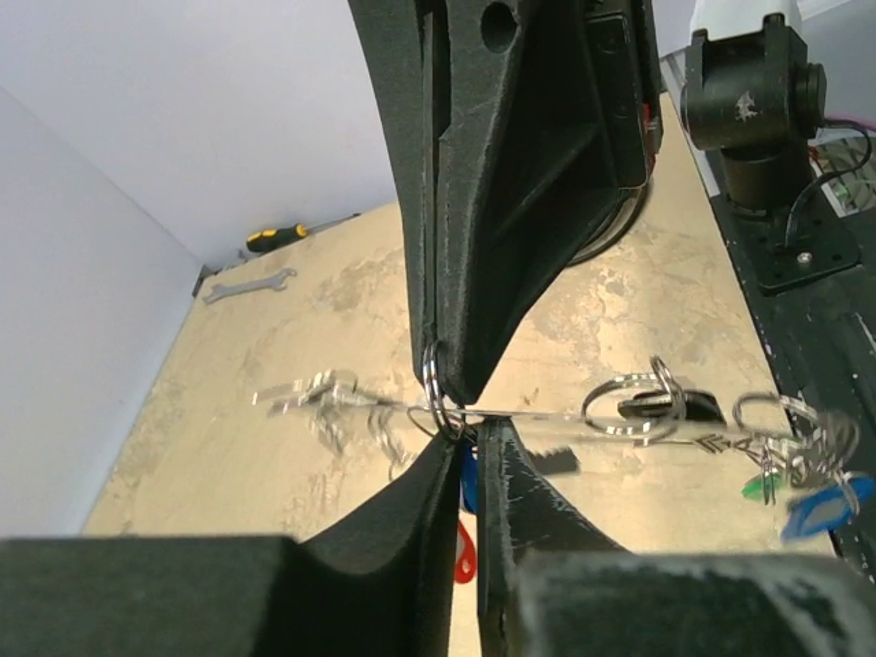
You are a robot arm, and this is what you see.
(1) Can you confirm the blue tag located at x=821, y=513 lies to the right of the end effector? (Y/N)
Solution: Y
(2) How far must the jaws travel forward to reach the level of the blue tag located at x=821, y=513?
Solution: 6.2 cm
